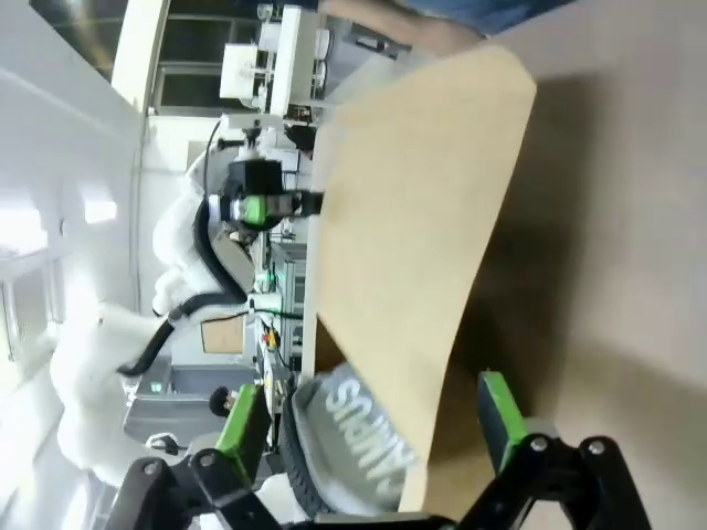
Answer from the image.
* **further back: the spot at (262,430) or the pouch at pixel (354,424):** the pouch at pixel (354,424)
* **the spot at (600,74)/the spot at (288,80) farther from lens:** the spot at (288,80)
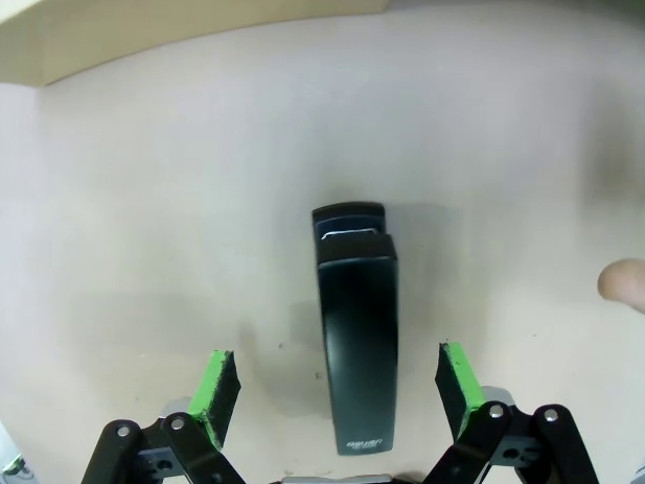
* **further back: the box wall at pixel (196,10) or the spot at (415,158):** the spot at (415,158)
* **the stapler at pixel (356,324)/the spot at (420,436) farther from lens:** the spot at (420,436)
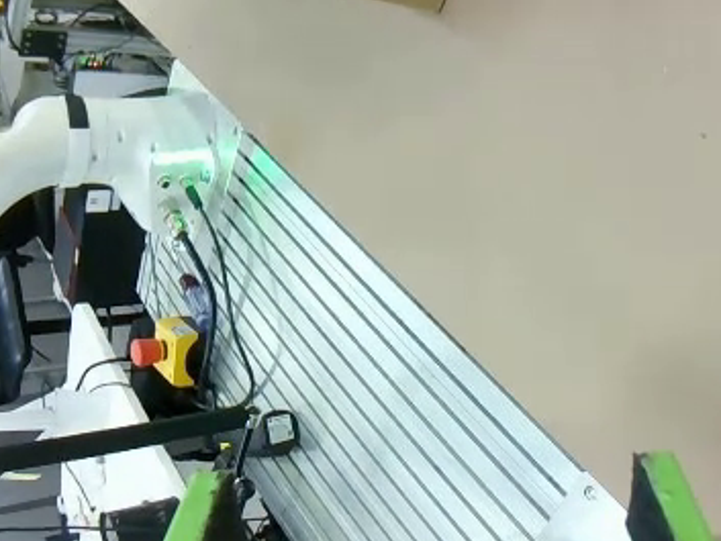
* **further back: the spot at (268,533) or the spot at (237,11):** the spot at (268,533)
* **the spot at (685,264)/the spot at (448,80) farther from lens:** the spot at (448,80)
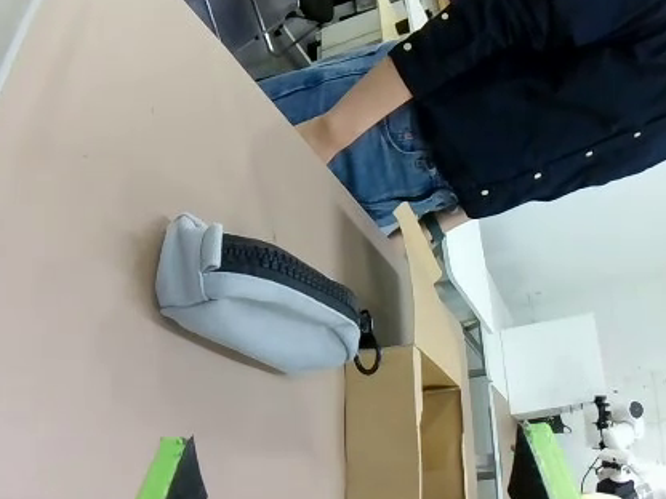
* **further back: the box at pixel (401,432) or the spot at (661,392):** the spot at (661,392)
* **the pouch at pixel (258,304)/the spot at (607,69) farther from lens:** the spot at (607,69)
